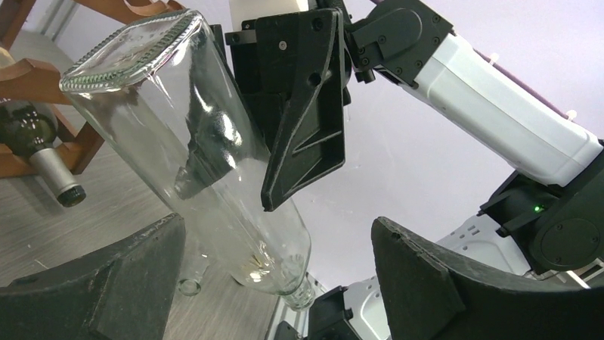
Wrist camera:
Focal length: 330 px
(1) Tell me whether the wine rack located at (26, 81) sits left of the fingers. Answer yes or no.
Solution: Yes
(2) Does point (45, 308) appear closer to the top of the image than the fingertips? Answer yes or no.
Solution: No
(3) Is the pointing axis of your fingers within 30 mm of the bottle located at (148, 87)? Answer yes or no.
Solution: No
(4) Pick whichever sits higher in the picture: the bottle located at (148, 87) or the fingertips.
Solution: The bottle located at (148, 87)
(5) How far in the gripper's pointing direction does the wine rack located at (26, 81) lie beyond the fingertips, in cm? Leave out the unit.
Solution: 17.8
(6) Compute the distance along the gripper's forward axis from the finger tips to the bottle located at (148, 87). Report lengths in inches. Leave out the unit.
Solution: 0.8
